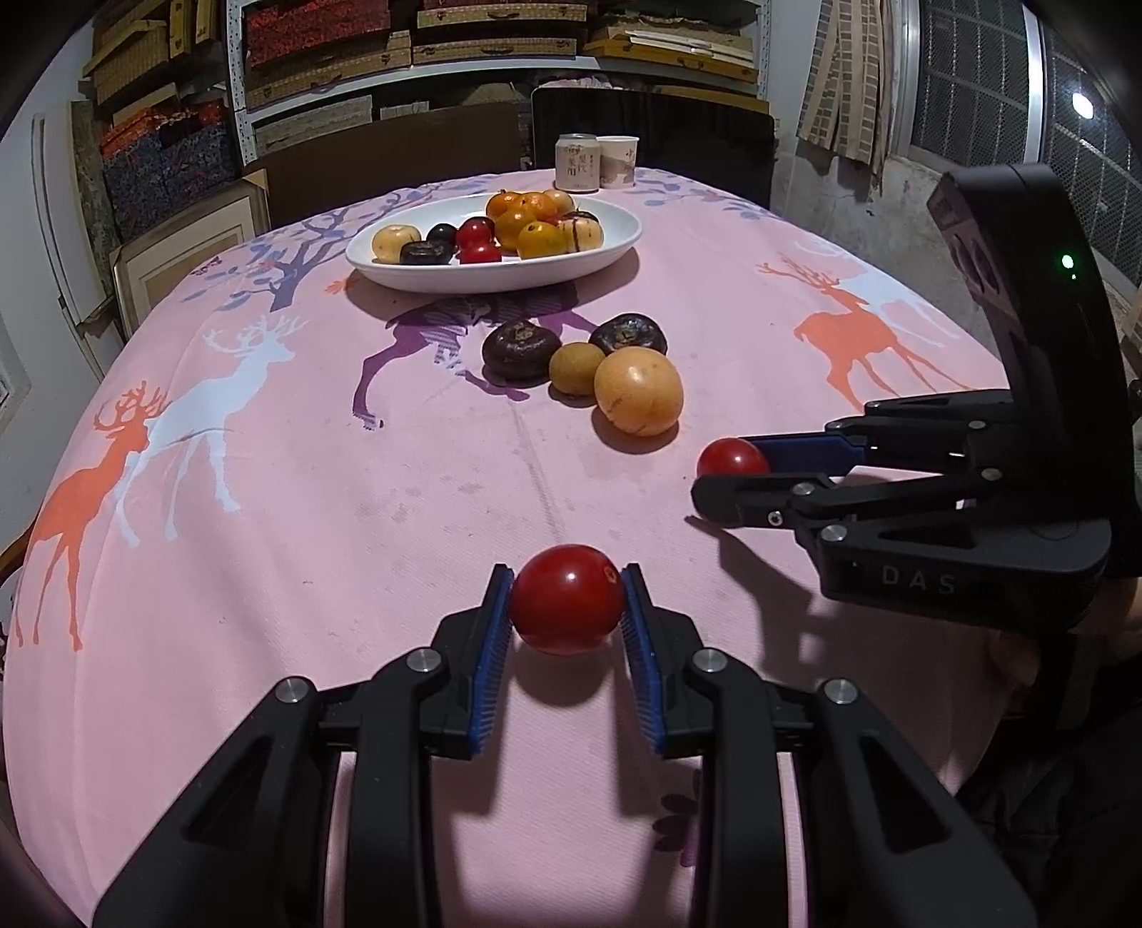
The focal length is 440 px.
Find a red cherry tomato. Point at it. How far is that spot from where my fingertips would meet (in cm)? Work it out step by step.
Where the fingertips would meet: at (563, 584), depth ~ 13.1 cm
Red cherry tomato: at (567, 598), depth ~ 10.1 cm
Ahead = object depth - fingertip depth = 10.1 - 13.1 = -3.0 cm
Right of the fingertips ~ 0.1 cm
Down from the fingertips ~ -0.5 cm
Distance = sqrt(ahead**2 + right**2 + down**2) = sqrt((-3.0)**2 + 0.1**2 + (-0.5)**2) = 3.0 cm
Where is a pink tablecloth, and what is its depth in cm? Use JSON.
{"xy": [285, 536], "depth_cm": 15.8}
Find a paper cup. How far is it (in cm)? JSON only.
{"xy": [619, 159], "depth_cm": 53.1}
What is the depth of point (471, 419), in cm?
21.0
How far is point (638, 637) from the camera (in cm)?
9.0
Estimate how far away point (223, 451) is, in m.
0.189
